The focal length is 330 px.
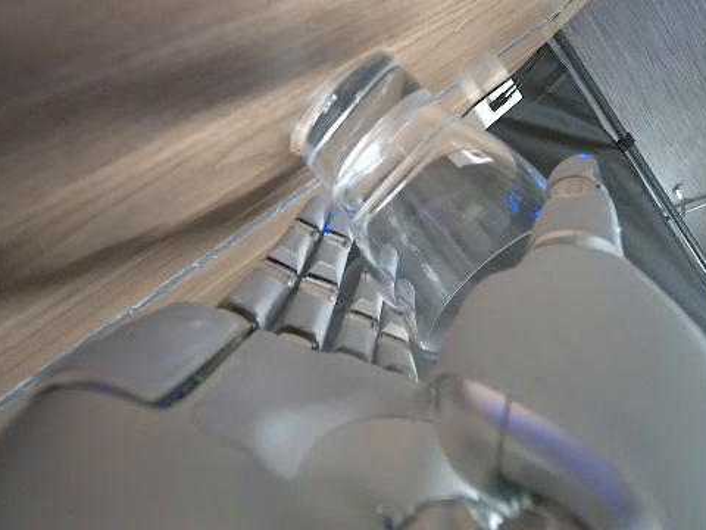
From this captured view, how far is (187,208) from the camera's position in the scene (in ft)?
0.426

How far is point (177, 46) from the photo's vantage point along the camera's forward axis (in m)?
0.066

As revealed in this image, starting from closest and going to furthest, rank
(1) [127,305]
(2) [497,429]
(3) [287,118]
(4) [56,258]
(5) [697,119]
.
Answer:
(2) [497,429]
(4) [56,258]
(3) [287,118]
(1) [127,305]
(5) [697,119]

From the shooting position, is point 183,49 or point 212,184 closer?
point 183,49

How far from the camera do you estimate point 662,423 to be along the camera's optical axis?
0.049 metres

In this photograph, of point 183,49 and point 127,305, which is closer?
point 183,49

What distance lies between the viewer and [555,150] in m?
0.699

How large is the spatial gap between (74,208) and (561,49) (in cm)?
91.1

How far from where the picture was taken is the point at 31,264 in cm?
9.2

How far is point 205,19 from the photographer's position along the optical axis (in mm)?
65

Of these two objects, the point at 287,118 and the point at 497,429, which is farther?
the point at 287,118

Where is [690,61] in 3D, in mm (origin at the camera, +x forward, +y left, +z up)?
(1244, -1360, 757)

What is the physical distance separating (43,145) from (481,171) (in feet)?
0.348

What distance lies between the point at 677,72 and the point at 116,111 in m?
1.981

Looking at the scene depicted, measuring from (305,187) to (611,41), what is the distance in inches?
73.39

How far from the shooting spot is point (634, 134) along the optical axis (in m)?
1.484

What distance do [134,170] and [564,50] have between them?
2.958 ft

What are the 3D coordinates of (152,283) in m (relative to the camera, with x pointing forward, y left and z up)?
(0.174, 0.101, -0.009)

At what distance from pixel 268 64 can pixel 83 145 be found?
0.149 ft

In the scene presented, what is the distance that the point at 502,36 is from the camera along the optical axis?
27.5cm

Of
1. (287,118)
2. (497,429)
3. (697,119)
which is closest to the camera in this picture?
(497,429)

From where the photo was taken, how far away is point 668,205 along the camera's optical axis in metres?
0.728

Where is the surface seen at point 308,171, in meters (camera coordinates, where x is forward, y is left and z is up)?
(0.204, 0.027, 0.052)
